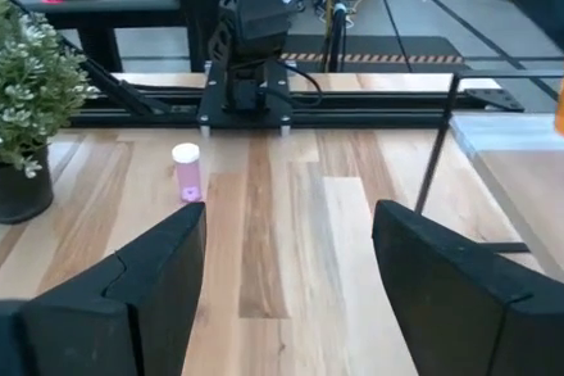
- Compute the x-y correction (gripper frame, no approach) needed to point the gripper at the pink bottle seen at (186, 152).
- To line the gripper up with the pink bottle seen at (186, 152) in its own frame, it should move 7.9cm left and 9.7cm down.
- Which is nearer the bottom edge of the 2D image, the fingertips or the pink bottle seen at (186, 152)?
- The fingertips are closer to the bottom edge than the pink bottle seen at (186, 152).
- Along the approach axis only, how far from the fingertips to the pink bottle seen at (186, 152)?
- 29.9cm forward.
